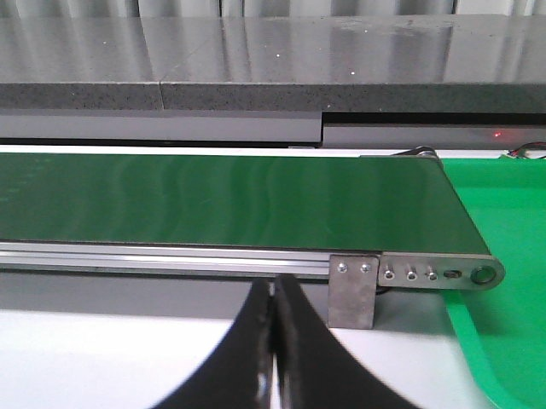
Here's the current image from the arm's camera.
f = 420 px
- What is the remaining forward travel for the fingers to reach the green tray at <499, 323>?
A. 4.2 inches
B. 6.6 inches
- B
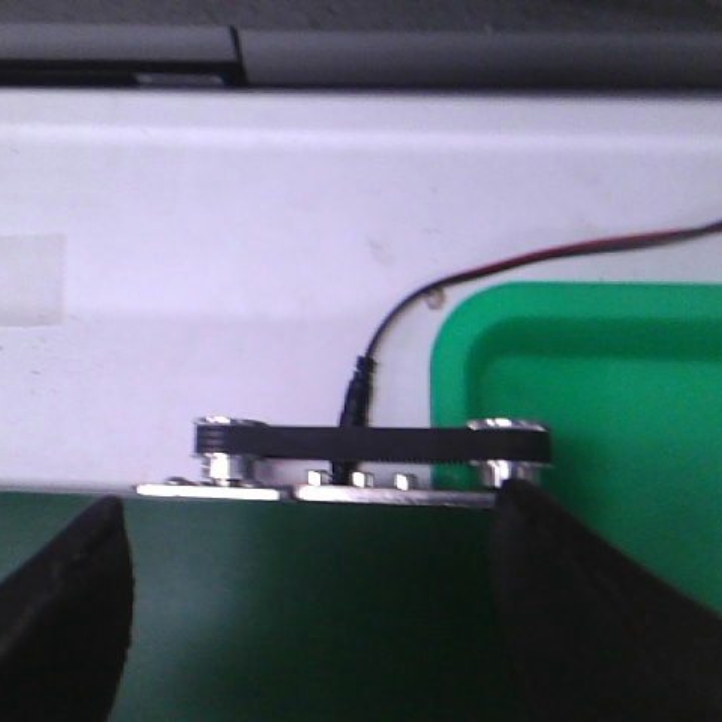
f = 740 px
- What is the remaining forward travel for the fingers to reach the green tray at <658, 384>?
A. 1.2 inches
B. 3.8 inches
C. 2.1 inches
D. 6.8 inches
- D
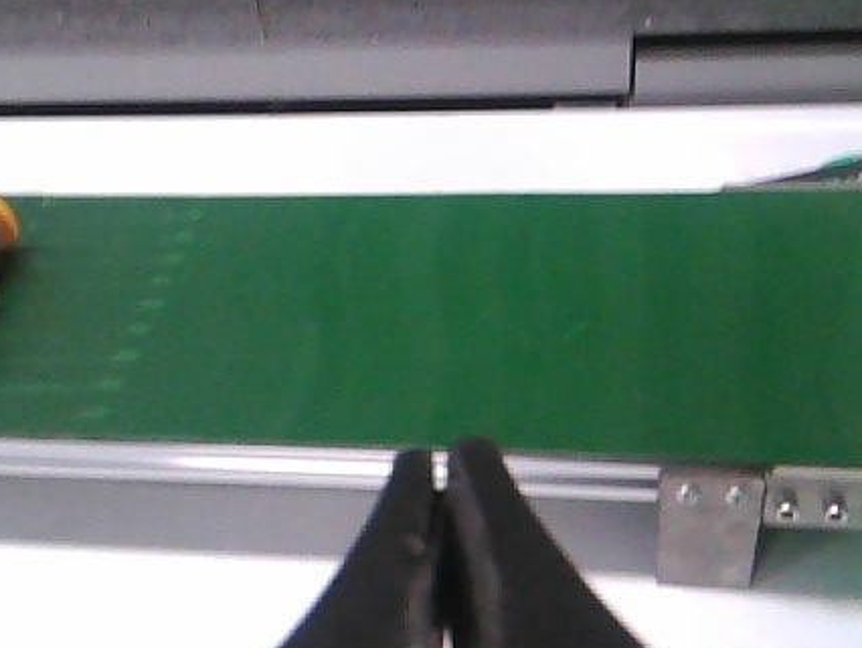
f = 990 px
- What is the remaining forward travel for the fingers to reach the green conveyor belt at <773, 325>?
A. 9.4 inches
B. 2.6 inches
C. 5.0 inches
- A
